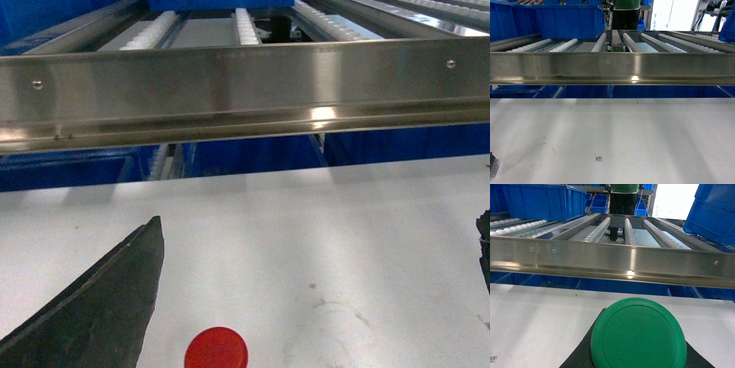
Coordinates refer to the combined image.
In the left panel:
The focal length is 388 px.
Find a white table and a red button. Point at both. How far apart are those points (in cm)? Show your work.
White table: pixel (352, 228), depth ≈ 40.9 cm
Red button: pixel (215, 351), depth ≈ 22.9 cm
Difference across the image ≈ 12.0 cm
Depth difference = 40.9 - 22.9 = 18.0 cm
Total distance = √(difference across the image² + depth difference²) = √(12.0² + 18.0²) = 21.6 cm
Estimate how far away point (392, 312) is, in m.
0.330
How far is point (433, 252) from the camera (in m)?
0.385
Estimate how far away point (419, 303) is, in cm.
33.8
